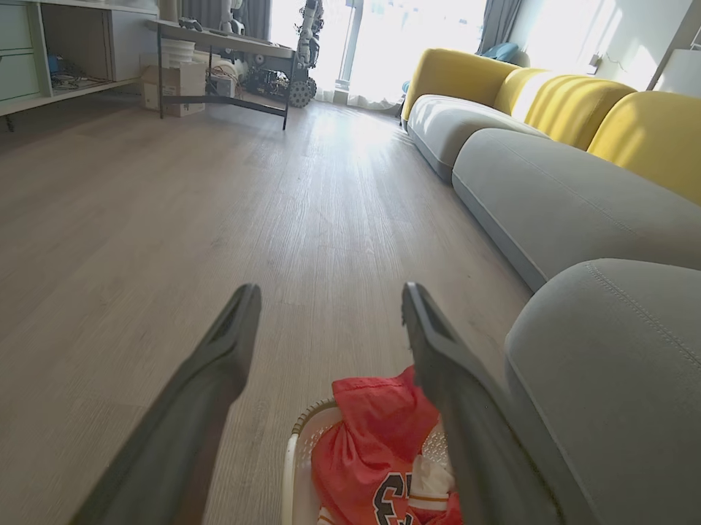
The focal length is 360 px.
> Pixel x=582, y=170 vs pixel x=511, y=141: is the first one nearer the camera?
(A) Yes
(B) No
A
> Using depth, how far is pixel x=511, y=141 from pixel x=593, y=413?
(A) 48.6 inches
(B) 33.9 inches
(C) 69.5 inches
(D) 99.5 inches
A
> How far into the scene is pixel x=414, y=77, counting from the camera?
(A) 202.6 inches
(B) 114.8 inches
B
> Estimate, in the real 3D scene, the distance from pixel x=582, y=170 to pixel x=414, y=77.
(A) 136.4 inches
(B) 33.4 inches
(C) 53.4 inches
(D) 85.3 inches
D
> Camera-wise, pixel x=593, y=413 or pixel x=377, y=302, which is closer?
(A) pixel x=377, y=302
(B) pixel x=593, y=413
B
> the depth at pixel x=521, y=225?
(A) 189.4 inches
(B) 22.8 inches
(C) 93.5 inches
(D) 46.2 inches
D
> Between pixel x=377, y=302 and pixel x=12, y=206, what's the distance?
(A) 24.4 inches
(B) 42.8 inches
B
